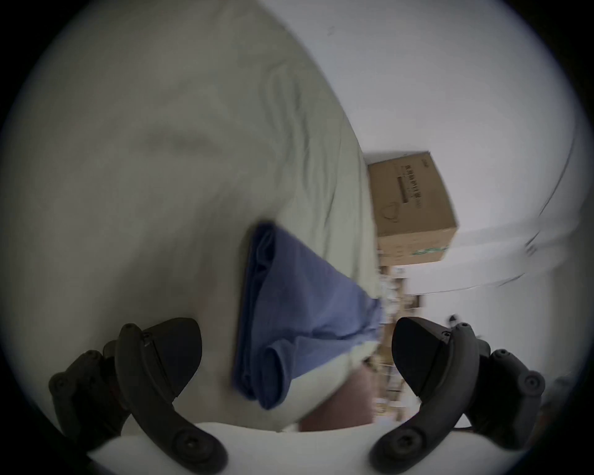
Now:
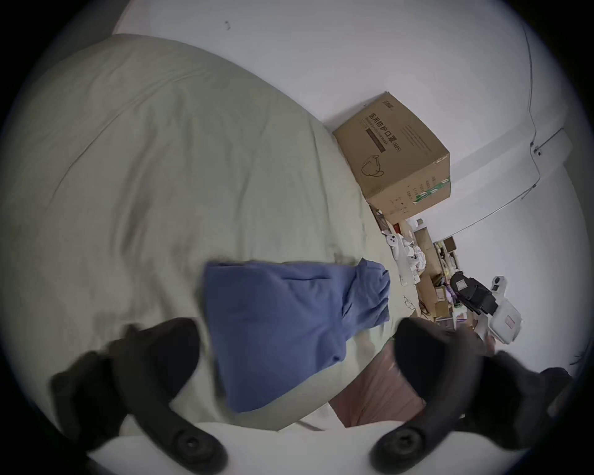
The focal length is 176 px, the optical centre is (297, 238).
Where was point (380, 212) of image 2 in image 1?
[380, 252]
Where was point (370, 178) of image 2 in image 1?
[386, 221]
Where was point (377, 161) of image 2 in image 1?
[396, 209]
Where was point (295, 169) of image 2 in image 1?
[350, 193]
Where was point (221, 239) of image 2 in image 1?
[314, 238]
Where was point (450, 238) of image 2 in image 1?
[421, 296]
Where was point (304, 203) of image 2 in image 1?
[351, 227]
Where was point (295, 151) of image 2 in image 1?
[351, 176]
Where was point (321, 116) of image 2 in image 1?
[365, 148]
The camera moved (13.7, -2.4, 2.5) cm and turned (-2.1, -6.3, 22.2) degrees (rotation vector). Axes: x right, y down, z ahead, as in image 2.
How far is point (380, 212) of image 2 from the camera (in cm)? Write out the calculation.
Same point in image 1: (380, 252)
Lens distortion: too large to triangulate
Depth by eye ≈ 94.5 cm
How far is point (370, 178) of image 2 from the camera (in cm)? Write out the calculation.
Same point in image 1: (386, 221)
Lens distortion: too large to triangulate
Depth by eye ≈ 82.2 cm
